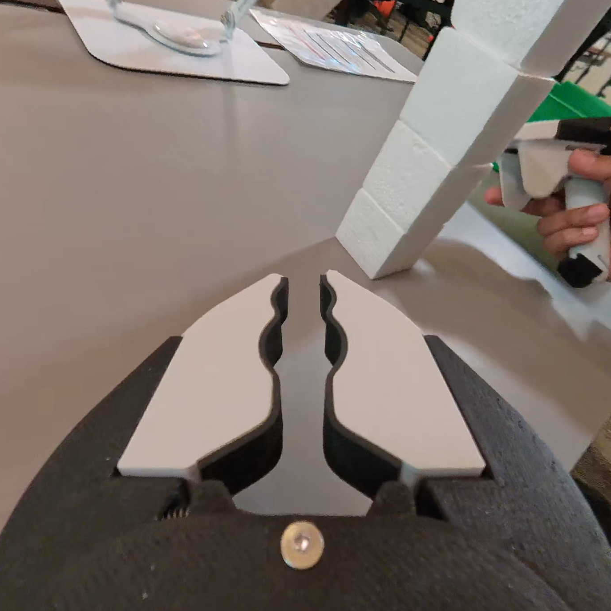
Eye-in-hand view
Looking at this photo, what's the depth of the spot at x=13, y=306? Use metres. 0.172
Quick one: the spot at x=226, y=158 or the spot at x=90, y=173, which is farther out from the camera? spot at x=226, y=158
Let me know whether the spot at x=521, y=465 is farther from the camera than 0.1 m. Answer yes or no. No.
